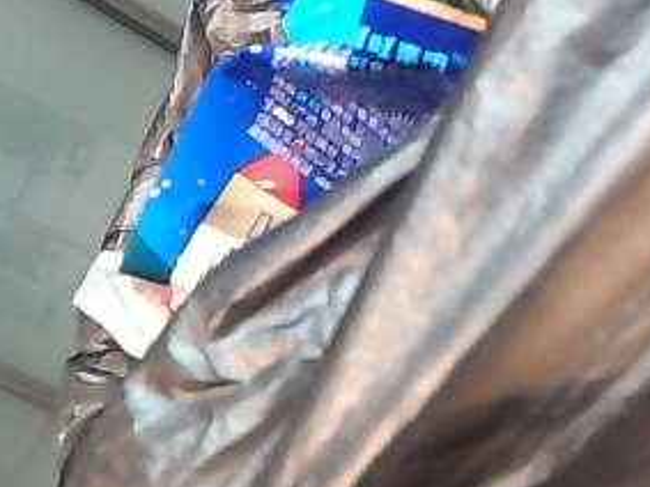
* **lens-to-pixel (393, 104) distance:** 0.5 feet
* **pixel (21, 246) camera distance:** 8.7 feet
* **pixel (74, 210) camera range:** 8.9 feet
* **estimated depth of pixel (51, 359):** 8.7 feet
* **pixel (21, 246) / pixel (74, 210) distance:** 0.6 feet
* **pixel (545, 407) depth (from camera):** 0.3 feet
